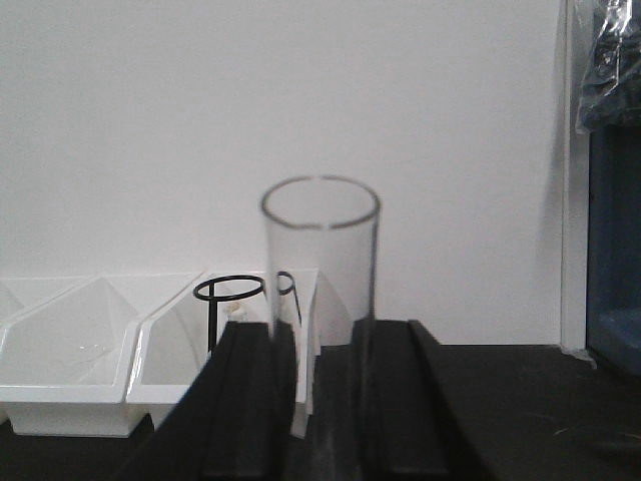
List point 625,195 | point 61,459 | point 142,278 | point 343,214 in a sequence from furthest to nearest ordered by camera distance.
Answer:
point 142,278 > point 625,195 > point 61,459 > point 343,214

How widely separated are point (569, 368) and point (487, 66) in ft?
1.196

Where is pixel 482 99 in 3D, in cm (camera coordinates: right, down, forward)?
(19.5, -15.0, 60.2)

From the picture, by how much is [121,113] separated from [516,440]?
59.4 centimetres

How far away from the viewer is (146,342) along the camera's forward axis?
0.498 m

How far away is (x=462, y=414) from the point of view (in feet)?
0.260

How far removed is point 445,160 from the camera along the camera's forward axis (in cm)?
61.9

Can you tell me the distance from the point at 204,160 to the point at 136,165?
3.74 inches

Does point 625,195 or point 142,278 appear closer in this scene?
point 625,195

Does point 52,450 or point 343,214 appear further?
point 52,450

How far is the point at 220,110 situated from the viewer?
64.3 centimetres

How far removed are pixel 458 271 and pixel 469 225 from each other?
0.198ft

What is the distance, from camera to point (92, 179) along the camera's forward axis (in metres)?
0.683

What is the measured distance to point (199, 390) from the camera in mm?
88

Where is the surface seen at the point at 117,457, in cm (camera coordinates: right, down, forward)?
(-19.1, 22.1, 47.5)

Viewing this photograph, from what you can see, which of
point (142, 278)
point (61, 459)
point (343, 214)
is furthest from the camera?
point (142, 278)

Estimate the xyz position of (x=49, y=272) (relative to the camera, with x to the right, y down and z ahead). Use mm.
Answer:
(-387, 68, 718)

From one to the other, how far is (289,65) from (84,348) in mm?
441

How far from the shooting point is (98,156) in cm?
67.5

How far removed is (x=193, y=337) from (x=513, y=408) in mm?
367

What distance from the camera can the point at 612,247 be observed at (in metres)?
0.581

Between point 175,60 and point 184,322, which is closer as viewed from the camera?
point 184,322

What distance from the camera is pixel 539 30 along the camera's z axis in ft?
1.908
